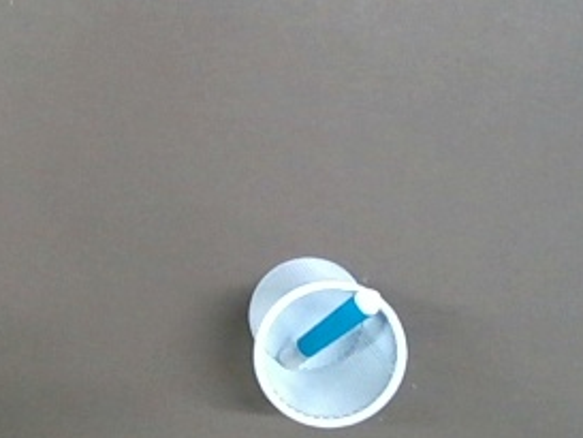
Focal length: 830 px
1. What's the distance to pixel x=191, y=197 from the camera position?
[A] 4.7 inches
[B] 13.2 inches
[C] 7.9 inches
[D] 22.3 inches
D
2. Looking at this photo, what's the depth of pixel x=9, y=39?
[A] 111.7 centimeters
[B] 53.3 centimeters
B
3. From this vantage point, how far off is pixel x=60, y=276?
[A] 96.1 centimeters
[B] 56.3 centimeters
B
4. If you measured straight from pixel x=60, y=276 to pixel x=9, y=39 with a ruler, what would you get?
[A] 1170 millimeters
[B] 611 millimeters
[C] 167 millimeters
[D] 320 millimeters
C
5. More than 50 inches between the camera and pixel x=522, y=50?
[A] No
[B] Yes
A
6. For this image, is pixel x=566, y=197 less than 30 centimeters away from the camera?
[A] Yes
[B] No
B
